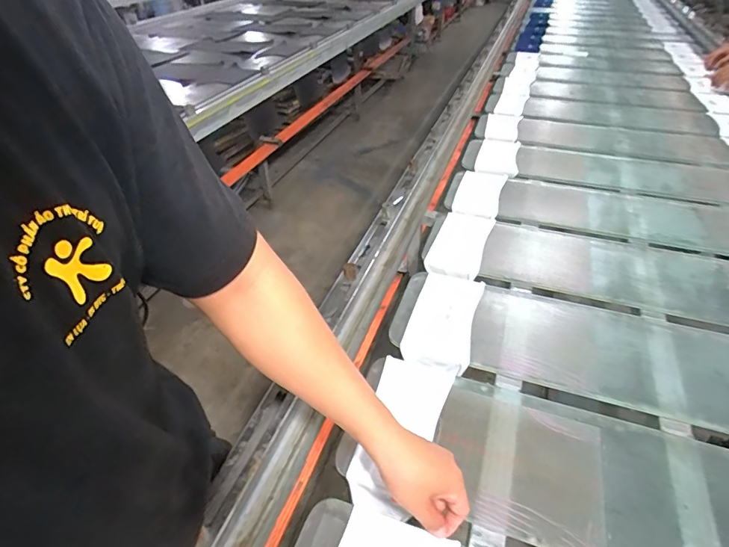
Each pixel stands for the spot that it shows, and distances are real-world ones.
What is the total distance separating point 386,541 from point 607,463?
30.5cm

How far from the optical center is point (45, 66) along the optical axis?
0.644 feet

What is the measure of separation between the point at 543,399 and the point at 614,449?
0.104 m

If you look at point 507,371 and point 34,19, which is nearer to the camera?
point 34,19

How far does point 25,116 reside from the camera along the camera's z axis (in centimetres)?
19.2

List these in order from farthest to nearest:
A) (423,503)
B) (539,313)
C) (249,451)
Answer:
(539,313) > (249,451) > (423,503)

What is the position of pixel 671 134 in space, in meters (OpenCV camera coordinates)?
(1.045, -0.472, 1.463)

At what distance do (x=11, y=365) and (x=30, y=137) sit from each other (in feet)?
0.333

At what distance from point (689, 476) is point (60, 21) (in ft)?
2.487

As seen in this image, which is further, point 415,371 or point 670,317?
point 670,317

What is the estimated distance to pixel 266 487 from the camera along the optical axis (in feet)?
1.768

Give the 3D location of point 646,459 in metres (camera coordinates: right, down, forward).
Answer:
(0.371, 0.245, 0.564)

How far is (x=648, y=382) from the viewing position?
25.67 inches

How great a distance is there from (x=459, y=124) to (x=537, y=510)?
124.0 centimetres

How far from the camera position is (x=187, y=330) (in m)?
0.565

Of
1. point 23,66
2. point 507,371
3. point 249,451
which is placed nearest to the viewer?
point 23,66

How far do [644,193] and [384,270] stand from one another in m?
0.779

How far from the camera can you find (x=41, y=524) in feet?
0.734

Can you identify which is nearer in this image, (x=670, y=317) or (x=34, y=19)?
(x=34, y=19)

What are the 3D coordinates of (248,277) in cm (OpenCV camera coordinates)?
(-10.2, 0.4, 37.8)

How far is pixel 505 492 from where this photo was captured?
1.739 feet

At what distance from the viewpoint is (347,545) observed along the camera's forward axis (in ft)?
1.628

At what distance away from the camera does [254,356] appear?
0.411 meters
